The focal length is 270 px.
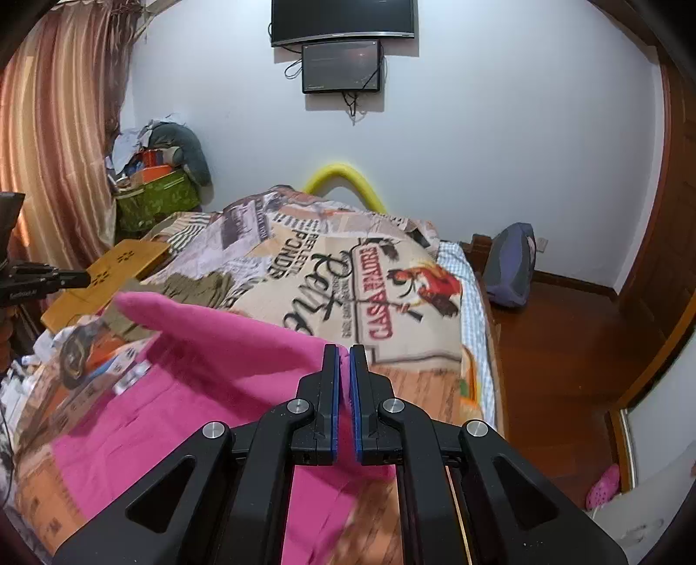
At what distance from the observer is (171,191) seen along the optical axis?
137.6cm

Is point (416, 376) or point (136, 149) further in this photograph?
point (136, 149)

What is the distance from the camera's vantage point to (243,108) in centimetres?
125.9

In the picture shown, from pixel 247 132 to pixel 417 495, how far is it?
68.40 inches

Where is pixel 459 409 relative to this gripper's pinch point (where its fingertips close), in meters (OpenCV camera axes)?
(0.160, 0.127, 0.180)

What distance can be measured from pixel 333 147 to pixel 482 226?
0.950 metres

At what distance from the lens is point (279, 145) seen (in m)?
1.371

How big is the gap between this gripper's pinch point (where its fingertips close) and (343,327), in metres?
0.293

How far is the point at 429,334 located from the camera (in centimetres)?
39.2

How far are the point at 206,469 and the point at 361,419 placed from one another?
47 mm

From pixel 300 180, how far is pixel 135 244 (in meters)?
0.986

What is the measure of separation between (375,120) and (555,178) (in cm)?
106.8

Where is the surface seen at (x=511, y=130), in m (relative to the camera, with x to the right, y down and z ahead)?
(0.887, -0.819, 0.998)

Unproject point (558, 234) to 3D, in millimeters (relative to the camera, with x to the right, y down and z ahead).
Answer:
(1351, -332, 1224)

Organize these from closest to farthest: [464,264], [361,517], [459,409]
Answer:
[361,517], [459,409], [464,264]

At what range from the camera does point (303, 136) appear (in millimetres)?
1315

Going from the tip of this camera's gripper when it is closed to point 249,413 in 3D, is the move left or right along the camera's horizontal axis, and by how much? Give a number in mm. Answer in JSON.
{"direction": "left", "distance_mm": 83}

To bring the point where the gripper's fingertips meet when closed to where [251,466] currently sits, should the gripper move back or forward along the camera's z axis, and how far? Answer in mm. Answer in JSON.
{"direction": "back", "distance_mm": 77}

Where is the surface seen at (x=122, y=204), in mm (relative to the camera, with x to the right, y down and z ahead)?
(-1437, -557, 1265)

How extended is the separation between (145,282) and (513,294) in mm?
1509

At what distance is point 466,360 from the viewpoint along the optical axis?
1.300 feet

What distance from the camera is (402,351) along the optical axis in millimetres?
378

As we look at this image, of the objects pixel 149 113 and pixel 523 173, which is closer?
pixel 523 173

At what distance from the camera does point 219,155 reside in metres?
1.471

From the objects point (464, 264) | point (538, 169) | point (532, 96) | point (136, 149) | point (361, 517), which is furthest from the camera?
point (136, 149)

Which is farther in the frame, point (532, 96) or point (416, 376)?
point (532, 96)

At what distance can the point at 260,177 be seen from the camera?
1.514 meters
